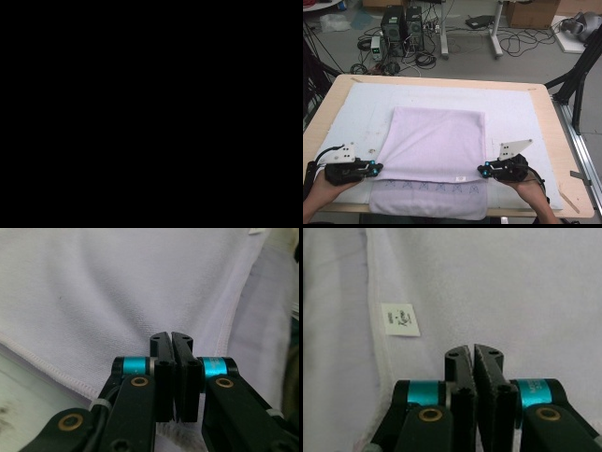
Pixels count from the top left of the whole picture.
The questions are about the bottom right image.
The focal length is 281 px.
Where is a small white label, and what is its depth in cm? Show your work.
Pixel: (400, 320)
Opposite edges: (382, 319), (416, 320)
Span in pixels = sqrt((416 - 382)**2 + (320 - 319)**2) = 34 px
Real span ~ 2.5 cm
Depth = focal length * real span / span in pixels = 281 * 2.5 / 34 = 20.7 cm
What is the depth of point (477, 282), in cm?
21.2
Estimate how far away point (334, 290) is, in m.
0.244
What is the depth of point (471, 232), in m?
0.246
